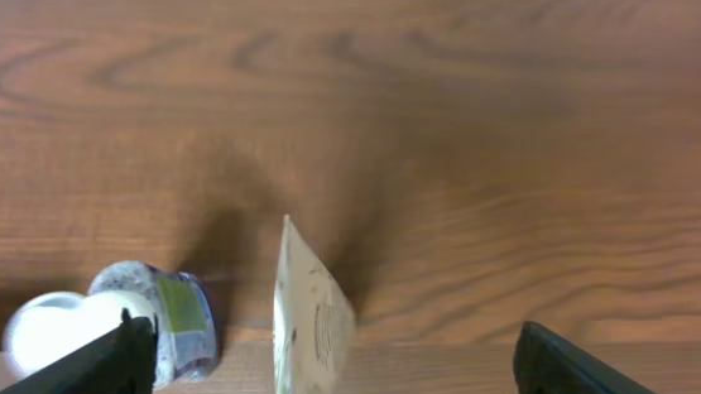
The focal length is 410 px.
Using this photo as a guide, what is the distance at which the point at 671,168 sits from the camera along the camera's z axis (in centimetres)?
36.2

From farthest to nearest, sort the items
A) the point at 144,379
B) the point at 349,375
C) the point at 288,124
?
the point at 288,124 > the point at 349,375 > the point at 144,379

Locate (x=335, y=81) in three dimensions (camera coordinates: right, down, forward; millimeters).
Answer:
(-14, -108, 386)

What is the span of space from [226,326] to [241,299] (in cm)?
2.4

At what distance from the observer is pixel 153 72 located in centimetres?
38.9

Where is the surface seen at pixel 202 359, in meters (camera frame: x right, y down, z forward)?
(-0.101, 0.111, 0.274)

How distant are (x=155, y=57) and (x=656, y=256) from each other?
0.480 m

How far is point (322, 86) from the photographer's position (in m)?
0.385

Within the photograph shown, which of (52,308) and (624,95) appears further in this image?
(624,95)

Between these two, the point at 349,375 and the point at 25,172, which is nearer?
the point at 349,375

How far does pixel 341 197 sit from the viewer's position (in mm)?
354

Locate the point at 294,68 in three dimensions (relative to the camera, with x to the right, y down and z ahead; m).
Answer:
(-0.053, -0.122, 0.390)

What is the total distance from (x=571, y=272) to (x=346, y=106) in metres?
0.236

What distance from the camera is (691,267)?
0.338 m

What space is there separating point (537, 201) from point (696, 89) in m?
0.189

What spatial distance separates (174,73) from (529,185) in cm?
34.2

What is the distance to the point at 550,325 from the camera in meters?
0.325

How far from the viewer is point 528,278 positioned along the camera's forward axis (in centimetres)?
33.5

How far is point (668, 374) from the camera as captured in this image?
1.035 feet

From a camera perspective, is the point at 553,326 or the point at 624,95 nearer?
the point at 553,326

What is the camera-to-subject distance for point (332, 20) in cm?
40.5

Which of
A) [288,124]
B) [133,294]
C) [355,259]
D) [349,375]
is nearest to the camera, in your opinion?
[133,294]

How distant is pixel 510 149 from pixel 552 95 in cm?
6.9
